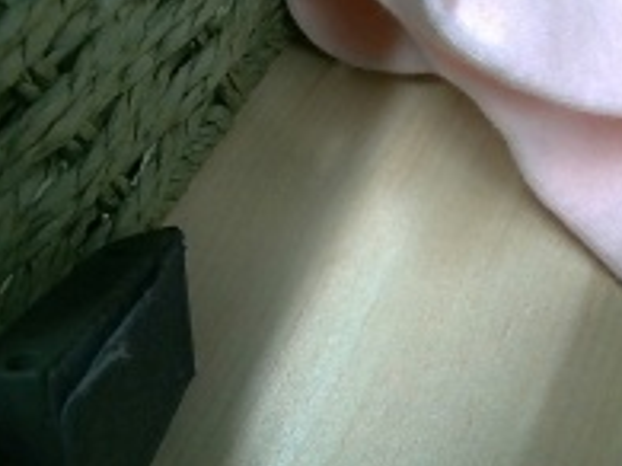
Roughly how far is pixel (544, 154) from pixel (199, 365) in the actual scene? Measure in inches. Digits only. 2.4
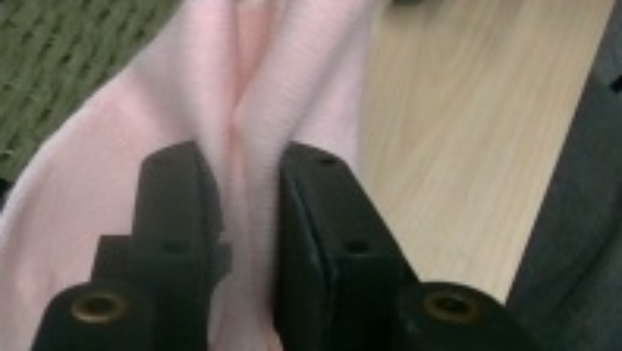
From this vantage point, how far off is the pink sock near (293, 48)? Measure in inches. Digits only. 4.3
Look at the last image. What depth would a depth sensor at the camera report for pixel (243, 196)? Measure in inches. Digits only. 4.1
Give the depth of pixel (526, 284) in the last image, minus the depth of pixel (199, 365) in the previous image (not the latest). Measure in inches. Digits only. 13.7
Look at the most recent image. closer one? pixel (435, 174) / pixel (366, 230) pixel (366, 230)
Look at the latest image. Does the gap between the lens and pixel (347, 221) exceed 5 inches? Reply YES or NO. NO
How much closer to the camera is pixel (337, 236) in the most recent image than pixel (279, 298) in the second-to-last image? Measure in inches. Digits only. 0.9
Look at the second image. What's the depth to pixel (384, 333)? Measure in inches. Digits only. 3.2
